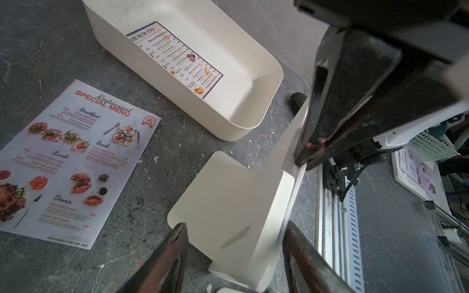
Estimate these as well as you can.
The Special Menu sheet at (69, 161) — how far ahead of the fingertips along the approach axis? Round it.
approx. 12 centimeters
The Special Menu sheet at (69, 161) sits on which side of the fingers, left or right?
left
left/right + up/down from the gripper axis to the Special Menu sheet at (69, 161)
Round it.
left 22 centimeters; down 4 centimeters
